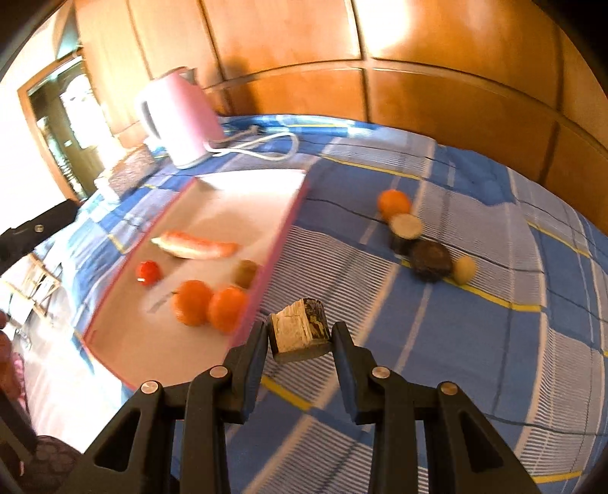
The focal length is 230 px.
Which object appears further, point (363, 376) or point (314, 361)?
point (314, 361)

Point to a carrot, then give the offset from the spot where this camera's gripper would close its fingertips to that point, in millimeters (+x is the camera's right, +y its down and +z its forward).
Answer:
(198, 247), offset (-110, -55, 108)

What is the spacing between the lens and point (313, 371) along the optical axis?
0.524ft

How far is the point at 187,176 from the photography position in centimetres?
43.4

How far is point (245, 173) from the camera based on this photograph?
0.313 metres

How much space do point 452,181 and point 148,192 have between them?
1.992 ft

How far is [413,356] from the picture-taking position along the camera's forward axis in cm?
15.3

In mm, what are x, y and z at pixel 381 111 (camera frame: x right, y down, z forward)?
(165, -307, 374)

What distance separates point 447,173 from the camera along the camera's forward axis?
0.906ft

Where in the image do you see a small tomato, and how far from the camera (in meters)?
[147,270], 0.227 meters

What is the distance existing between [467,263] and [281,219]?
0.683 ft

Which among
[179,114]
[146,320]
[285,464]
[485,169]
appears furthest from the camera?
[179,114]

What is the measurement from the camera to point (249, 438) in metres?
0.131

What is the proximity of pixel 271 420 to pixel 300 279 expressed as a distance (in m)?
0.126

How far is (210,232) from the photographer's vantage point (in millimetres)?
282

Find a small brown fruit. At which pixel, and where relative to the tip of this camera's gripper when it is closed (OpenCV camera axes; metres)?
(247,272), offset (-0.046, -0.030, 0.072)

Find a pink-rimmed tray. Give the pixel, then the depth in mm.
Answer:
[283, 228], 232 mm

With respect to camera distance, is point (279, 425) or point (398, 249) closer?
point (279, 425)

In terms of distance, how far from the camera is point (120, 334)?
0.657 ft

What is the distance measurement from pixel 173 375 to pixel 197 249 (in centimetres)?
13.3

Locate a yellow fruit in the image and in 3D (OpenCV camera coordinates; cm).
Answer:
(464, 270), at (15.2, 0.6, 17.5)

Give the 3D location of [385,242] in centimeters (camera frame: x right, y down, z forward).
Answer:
(9.1, -2.3, 23.4)
